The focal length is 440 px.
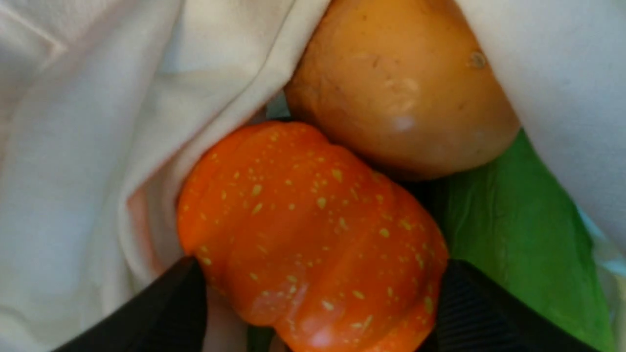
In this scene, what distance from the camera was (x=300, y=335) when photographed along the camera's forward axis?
100mm

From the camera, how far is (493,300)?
9.2 centimetres

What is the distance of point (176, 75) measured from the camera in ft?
0.411

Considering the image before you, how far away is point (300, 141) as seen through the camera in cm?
11.5

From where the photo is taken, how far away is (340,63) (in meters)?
0.113

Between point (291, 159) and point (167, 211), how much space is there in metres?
0.044

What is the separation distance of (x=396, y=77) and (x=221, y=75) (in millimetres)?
48

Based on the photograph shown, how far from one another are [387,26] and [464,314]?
0.071m

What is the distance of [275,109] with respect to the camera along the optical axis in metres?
0.139

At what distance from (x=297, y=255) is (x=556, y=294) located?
0.077 m

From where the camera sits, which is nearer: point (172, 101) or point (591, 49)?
point (591, 49)

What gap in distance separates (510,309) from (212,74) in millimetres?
94

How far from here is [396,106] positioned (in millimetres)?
109

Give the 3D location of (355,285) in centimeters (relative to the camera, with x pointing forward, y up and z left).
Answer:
(10.1, -2.4, -0.9)

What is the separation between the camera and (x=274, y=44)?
119 millimetres

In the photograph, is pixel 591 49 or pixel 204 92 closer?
pixel 591 49

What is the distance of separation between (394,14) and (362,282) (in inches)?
2.59

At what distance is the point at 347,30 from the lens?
0.369 ft

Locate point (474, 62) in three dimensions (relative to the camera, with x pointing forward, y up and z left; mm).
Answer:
(107, 29, -38)

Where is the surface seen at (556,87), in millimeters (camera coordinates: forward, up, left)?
(92, 19, -50)
